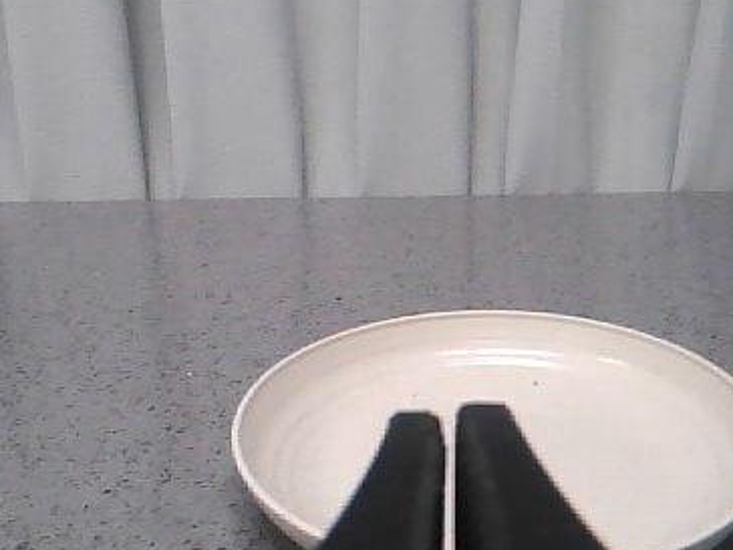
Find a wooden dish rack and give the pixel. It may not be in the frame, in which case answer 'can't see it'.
can't see it
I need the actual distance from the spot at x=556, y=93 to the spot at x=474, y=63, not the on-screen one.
2.6 inches
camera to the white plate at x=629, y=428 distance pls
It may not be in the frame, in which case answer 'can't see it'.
15.6 inches
